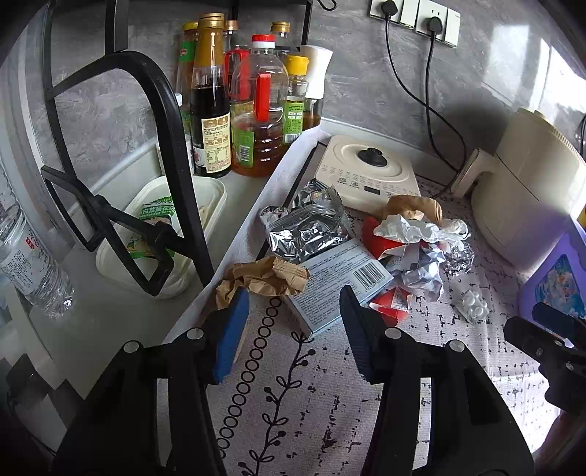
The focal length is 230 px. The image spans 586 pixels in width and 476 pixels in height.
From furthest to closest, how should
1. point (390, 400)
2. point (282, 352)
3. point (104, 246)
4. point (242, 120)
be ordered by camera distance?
point (242, 120) → point (104, 246) → point (282, 352) → point (390, 400)

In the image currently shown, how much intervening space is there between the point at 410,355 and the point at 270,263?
13.2 cm

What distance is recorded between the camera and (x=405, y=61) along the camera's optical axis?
11.62 inches

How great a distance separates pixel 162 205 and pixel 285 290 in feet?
0.555

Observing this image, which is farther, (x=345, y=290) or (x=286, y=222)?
(x=286, y=222)

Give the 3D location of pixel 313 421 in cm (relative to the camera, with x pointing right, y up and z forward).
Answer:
(1.7, -14.6, 13.1)

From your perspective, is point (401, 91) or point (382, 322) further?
point (401, 91)

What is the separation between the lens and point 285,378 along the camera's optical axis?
156 mm

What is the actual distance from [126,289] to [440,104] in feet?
1.939

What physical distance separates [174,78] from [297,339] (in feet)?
1.343

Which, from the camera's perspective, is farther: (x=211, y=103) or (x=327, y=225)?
(x=211, y=103)

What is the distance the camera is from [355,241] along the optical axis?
0.237 meters

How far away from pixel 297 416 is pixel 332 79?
521 mm

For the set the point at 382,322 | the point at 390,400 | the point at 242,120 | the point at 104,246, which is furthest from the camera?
the point at 242,120

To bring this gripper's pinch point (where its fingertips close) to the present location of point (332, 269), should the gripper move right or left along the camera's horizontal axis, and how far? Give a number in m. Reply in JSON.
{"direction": "right", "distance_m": 0.038}

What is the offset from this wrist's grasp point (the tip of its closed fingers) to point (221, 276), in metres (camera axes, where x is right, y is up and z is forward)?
(-0.062, -0.001, 0.056)

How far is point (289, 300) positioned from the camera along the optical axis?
18.5 centimetres

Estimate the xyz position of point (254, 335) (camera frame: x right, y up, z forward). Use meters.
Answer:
(-0.033, -0.087, 0.178)

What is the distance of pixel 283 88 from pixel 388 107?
0.805 feet

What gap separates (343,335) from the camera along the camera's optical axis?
0.618 feet

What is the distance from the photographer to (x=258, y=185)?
1.078 feet

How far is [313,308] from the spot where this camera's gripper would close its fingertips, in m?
0.058

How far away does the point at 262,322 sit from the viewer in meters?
0.188

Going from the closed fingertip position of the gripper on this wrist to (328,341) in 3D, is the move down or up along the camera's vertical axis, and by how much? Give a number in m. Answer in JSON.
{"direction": "down", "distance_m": 0.059}

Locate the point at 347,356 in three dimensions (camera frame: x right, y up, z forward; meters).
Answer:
(0.048, -0.106, 0.172)

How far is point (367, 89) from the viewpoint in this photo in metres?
0.365

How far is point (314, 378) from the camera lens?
0.158m
